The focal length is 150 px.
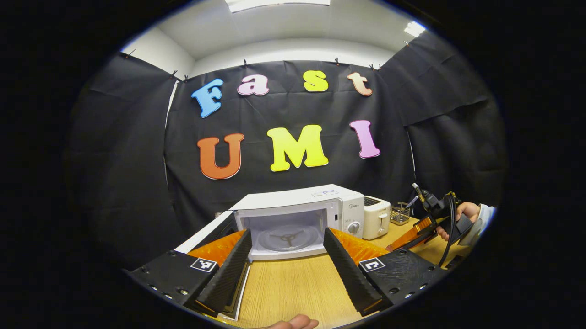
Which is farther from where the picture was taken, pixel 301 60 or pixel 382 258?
pixel 301 60

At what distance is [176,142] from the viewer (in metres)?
0.710

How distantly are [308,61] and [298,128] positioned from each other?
0.709 metres

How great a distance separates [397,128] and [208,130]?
49.15 inches

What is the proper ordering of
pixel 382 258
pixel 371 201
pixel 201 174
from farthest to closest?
pixel 201 174
pixel 371 201
pixel 382 258

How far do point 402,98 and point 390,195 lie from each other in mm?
852

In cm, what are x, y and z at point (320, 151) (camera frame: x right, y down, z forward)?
(17.4, -9.9, 83.8)

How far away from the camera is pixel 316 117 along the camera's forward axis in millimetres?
866

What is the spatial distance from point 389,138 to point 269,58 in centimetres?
117.5

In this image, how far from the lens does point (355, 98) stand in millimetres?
865

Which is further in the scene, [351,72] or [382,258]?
[351,72]

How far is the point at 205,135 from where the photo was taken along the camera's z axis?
77.3 centimetres

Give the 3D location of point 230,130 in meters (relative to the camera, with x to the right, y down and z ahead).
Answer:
(-0.361, -0.249, 0.806)

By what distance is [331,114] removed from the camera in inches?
34.05

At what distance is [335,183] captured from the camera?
2.681 feet

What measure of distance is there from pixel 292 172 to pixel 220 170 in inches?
16.24

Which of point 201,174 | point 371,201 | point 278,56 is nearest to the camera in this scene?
point 371,201

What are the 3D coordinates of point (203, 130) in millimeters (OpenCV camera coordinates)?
(-550, -262, 772)

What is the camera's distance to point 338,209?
0.382 metres

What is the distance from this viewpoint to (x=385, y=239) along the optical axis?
1.287ft

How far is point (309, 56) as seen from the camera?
0.940 metres

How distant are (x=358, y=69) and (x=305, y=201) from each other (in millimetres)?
1278
